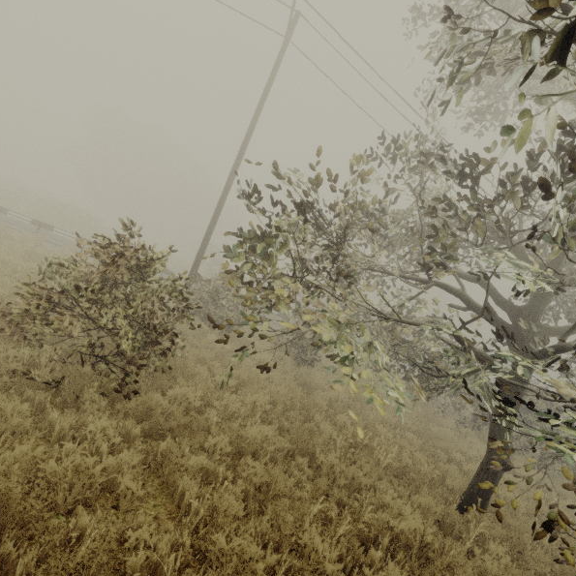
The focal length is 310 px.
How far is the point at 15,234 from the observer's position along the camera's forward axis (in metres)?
13.7

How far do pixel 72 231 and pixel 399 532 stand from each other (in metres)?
27.1

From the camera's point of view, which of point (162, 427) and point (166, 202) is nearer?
point (162, 427)

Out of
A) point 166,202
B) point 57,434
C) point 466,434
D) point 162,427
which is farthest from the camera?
point 166,202

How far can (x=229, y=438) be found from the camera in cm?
555

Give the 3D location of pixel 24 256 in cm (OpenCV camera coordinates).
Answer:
(-925, -112, 1115)

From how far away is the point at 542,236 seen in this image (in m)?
2.93

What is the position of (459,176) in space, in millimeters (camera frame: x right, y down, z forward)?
(2503, -1622, 4473)

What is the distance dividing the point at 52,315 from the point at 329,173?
779 cm

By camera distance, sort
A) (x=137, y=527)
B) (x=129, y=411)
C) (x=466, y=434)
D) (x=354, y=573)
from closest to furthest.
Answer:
(x=137, y=527), (x=354, y=573), (x=129, y=411), (x=466, y=434)

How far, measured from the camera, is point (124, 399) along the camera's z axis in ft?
16.8

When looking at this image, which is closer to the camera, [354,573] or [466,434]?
[354,573]

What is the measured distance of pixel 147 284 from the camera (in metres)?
6.20

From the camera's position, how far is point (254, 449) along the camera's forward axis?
559cm

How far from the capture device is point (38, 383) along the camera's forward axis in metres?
4.82

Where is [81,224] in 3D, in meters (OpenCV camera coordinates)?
(-17.14, -5.32, 26.31)

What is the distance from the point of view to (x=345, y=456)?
589cm

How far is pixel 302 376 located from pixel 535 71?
42.3 feet

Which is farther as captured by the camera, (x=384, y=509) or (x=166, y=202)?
(x=166, y=202)

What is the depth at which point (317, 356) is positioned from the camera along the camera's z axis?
46.3 ft

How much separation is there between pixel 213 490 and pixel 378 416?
6.98m

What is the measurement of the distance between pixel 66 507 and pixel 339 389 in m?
3.21
